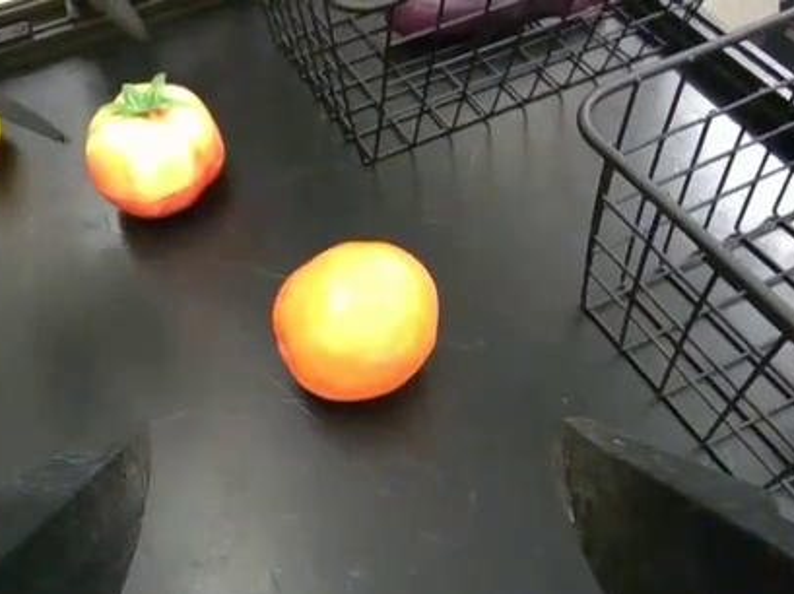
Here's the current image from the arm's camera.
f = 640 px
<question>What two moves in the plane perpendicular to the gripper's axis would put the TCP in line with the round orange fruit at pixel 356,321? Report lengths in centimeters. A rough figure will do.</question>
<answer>Right: 1 cm, down: 3 cm.</answer>
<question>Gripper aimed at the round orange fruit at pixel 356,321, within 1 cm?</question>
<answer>no</answer>
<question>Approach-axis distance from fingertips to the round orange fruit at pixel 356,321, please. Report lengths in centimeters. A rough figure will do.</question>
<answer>Roughly 16 cm.</answer>
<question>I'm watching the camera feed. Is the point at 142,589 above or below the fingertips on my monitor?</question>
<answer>Below.</answer>
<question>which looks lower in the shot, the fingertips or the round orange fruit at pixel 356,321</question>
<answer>The fingertips.</answer>
